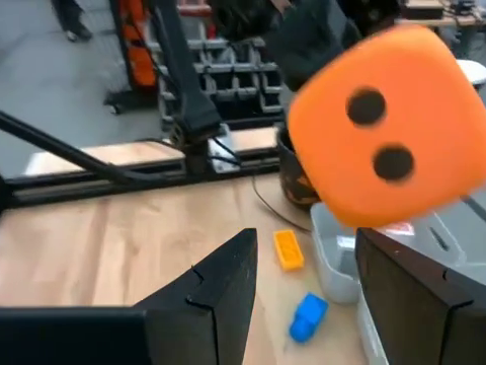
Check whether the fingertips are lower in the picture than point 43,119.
Yes.
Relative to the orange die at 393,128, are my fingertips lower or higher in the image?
In the image, the fingertips appear lower than the orange die at 393,128.
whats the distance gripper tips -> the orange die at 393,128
Estimated at 68 millimeters.
